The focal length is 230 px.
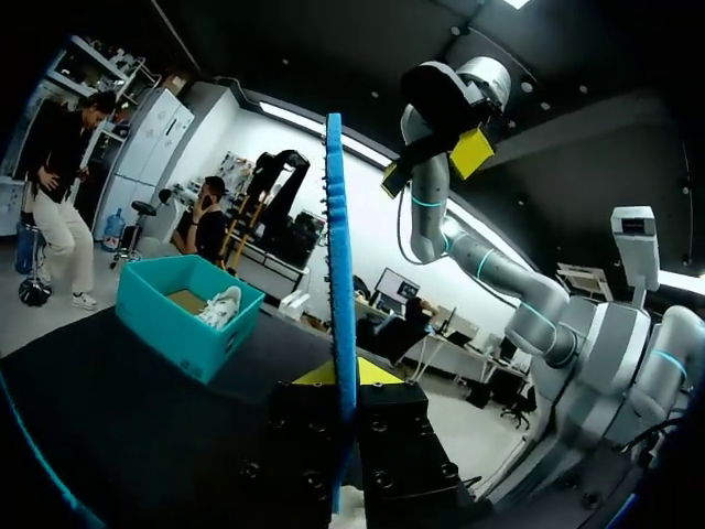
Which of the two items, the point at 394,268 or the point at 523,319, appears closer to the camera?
the point at 523,319

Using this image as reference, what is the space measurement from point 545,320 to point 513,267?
0.164 metres

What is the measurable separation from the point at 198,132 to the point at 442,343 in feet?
15.044

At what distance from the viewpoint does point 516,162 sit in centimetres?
226.1

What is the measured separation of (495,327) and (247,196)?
464.7 centimetres

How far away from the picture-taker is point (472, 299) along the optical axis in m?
3.629

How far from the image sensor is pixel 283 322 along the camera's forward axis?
95.3 cm

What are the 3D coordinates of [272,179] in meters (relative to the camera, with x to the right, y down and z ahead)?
(-0.813, -0.949, 2.202)

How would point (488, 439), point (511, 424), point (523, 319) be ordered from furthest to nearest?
point (511, 424) > point (488, 439) > point (523, 319)

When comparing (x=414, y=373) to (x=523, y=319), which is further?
(x=414, y=373)

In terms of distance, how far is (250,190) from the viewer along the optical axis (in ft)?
7.491

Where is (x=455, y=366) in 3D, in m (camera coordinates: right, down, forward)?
(1.914, 1.757, 3.687)

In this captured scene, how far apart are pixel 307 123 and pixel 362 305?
2.558m

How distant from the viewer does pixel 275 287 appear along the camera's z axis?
3192 mm

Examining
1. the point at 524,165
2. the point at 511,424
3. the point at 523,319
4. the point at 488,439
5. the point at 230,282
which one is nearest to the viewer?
the point at 523,319

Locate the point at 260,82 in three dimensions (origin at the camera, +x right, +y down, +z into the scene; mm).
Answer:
(-1398, -2916, 2523)

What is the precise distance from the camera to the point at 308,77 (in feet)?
8.364

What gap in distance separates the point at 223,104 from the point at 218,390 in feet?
12.446

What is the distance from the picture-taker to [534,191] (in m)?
2.467

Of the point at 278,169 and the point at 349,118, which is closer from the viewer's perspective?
the point at 278,169

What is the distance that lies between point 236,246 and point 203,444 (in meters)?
3.097

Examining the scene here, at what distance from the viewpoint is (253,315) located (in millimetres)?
657

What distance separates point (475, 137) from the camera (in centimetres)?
13.8
